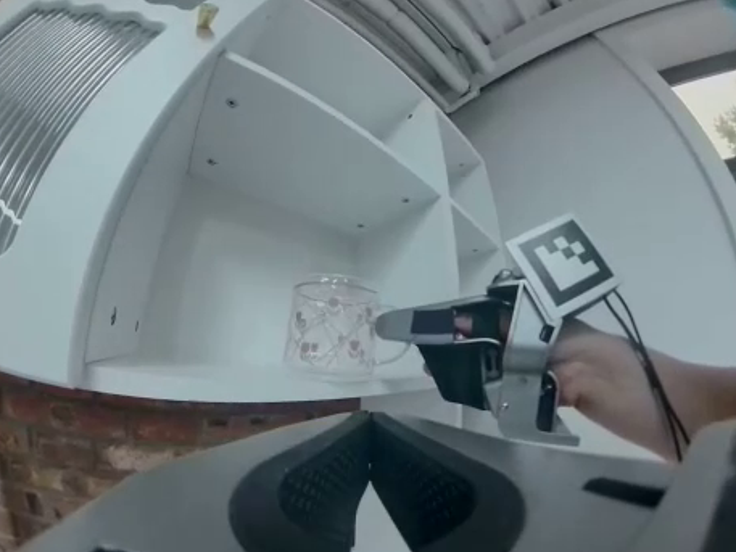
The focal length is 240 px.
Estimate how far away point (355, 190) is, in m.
0.412
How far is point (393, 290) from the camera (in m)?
0.463
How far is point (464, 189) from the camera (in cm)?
71.5
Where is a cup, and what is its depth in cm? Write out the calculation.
Location: (330, 333)
Edges: (344, 376), (356, 279)
Size in pixels = √((356 - 344)² + (376 - 279)²) = 98 px
True size ≈ 8.5 cm
Distance = focal length × true size / size in pixels = 240 × 8.5 / 98 = 20.8 cm
